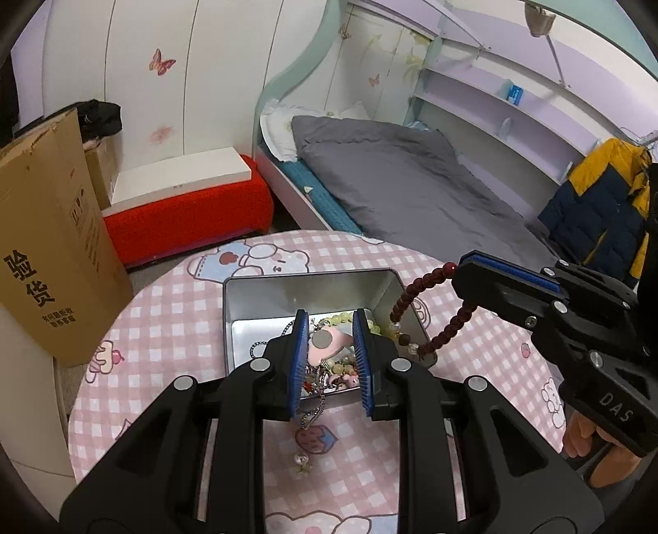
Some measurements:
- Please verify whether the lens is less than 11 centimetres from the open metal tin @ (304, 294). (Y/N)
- N.
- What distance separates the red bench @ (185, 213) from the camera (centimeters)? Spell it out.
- Ninety centimetres.
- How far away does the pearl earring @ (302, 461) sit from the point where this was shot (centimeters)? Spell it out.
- Fourteen centimetres.
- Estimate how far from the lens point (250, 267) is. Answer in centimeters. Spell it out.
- Twenty-six centimetres.
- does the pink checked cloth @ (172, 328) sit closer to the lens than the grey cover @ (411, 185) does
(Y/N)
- Y.
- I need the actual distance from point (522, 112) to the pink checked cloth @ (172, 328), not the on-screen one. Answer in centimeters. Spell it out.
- One hundred sixty-six centimetres.
